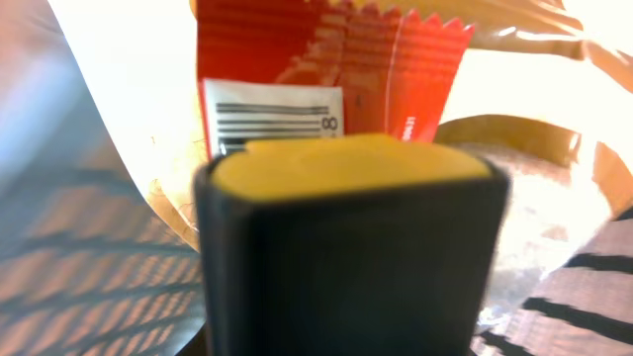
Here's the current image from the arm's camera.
Prompt: I'm wondering how far the surface at [62, 55] is from the surface at [116, 328]. Use a full sentence.
Response: From the surface at [116, 328] to the surface at [62, 55] it is 20.2 cm.

Prompt: What distance separates the surface at [37, 268] from the surface at [85, 116]? Use a full sentence.
Response: Going straight from the surface at [37, 268] to the surface at [85, 116] covers 8.0 cm.

Prompt: Roughly how far is the surface at [124, 258] from the surface at [85, 307] in the actual scene? Use a full sentence.
Response: The distance from the surface at [124, 258] to the surface at [85, 307] is 3.5 cm.

Prompt: Estimate how far from the lens the surface at [62, 55] is. Use a full sentence.
Response: The surface at [62, 55] appears at a camera distance of 12.5 cm.

Prompt: Seen from the camera, which is farther off, the surface at [85, 116] or the surface at [116, 328]? Use a full sentence.
Response: Of the surface at [85, 116] and the surface at [116, 328], the one farther from the camera is the surface at [116, 328].

